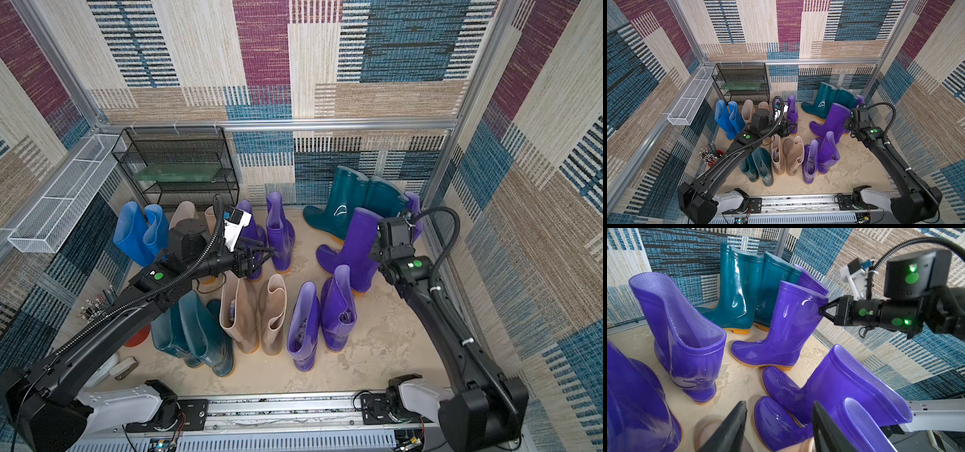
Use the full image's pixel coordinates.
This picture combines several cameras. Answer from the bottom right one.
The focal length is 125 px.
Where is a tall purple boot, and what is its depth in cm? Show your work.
Position in the image: (787, 329)
Edges: (753, 366), (813, 290)
Apparent span = sqrt((813 - 753)^2 + (366 - 290)^2) = 97 px
Actual span: about 30.5 cm
Distance = focal length * actual span / apparent span = 125 * 30.5 / 97 = 39.3 cm
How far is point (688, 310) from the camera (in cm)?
17.4
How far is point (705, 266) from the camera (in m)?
0.48
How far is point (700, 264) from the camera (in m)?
0.47
